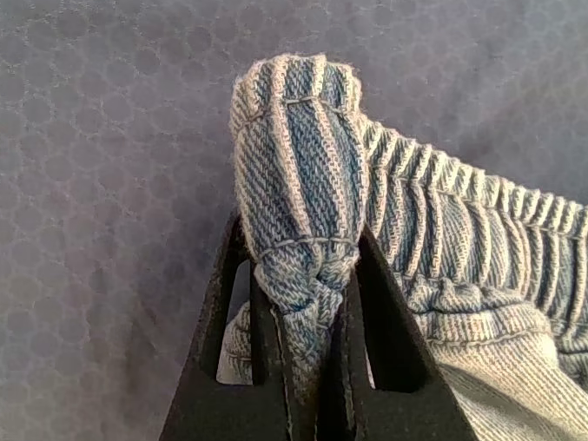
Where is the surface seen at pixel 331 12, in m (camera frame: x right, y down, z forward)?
(0.012, -0.069, 0.190)

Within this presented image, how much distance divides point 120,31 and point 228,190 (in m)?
0.058

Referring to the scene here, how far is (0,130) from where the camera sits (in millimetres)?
155

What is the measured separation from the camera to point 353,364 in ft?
0.287

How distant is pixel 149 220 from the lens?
6.73 inches

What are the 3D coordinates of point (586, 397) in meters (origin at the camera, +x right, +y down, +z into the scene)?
(0.076, 0.046, 0.152)

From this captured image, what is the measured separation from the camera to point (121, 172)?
0.550ft

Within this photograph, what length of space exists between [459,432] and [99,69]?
13.9 cm

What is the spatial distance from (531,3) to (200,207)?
0.461 feet

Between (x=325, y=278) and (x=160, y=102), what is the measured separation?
0.099 m

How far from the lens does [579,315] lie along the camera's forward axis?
17.7 centimetres

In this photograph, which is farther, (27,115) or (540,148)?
(540,148)

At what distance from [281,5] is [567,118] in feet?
0.375

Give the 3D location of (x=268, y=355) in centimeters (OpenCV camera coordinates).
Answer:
(-0.4, 2.1, 8.8)

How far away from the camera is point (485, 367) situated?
0.497ft

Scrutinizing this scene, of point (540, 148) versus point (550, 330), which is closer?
point (550, 330)

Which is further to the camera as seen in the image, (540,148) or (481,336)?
(540,148)

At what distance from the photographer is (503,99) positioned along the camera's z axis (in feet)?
0.683

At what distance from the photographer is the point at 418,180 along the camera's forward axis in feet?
0.524

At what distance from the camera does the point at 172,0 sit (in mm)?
172

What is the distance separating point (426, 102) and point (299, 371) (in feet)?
0.432
